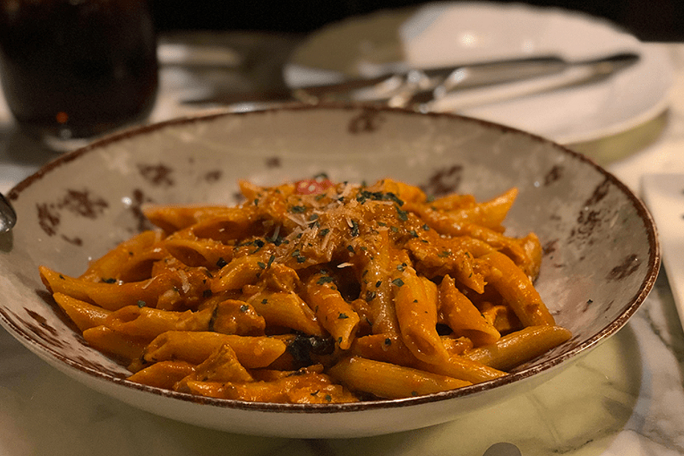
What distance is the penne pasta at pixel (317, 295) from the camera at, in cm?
34.8cm

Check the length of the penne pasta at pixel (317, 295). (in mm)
170mm

